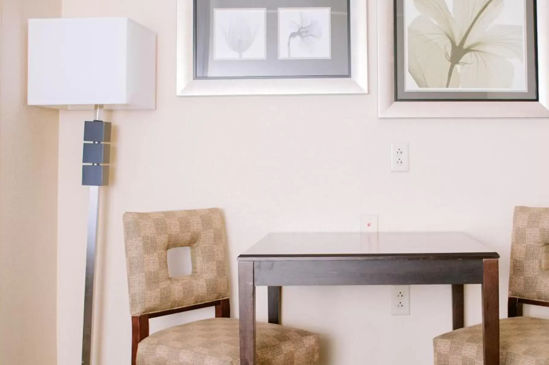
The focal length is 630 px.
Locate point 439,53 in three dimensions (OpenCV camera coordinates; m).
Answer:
(0.71, -0.55, 2.84)

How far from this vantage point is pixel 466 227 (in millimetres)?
2798

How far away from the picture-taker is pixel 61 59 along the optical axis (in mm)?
2383

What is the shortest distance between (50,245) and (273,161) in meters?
1.04

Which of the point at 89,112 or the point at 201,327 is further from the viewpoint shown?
the point at 89,112

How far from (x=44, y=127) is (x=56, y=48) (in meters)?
0.40

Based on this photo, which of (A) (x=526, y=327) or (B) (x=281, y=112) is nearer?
(A) (x=526, y=327)

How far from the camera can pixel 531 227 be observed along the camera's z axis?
8.43 feet

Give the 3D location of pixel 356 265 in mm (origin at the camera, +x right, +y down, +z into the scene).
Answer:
(255, 260, 1978)

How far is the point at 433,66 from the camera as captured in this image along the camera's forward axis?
283 centimetres

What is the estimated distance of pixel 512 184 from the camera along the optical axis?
2.81 meters

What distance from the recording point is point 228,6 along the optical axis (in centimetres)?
284

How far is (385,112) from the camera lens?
2.79m

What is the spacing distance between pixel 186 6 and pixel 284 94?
0.57 m

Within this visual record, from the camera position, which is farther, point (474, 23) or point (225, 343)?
point (474, 23)

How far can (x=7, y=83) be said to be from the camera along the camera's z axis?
90.7 inches

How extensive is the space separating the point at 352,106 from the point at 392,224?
544 millimetres

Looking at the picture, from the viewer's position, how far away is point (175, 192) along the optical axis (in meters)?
2.79

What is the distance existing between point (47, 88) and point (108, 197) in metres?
0.60

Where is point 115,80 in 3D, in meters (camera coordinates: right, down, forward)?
(-0.60, -0.38, 2.38)

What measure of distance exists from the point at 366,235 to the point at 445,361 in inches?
23.6
